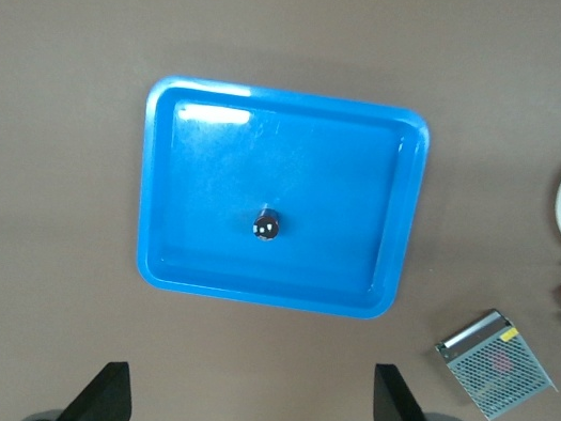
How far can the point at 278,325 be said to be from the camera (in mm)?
569

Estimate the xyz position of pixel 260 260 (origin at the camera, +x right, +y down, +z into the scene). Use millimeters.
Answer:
(-27, 67, 550)

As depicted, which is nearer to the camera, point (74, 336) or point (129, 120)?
point (129, 120)

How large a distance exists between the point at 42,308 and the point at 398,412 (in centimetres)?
59.0

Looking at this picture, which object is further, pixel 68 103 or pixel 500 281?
pixel 500 281

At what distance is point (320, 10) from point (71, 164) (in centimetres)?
36.1

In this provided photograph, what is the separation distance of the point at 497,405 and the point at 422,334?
0.138m

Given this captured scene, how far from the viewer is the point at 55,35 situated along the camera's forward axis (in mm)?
500

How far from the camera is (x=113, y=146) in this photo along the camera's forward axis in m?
0.525

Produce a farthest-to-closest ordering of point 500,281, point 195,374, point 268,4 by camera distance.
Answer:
point 195,374
point 500,281
point 268,4

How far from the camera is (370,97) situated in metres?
0.508

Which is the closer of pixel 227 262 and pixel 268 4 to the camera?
pixel 268 4

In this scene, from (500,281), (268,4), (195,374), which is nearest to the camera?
(268,4)

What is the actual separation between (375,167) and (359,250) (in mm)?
110

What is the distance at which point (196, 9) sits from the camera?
0.492 metres

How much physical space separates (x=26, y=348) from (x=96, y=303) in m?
0.133

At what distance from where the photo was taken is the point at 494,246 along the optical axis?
1.777 feet

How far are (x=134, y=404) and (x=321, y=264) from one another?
35.1 cm

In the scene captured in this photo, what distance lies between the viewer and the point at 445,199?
0.531 metres

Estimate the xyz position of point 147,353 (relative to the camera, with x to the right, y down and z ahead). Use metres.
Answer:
(-0.190, 0.204, 0.581)

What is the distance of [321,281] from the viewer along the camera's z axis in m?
0.554

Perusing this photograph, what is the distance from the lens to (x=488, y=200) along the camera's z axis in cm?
53.0

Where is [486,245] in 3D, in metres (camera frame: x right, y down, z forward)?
(0.271, 0.046, 0.542)
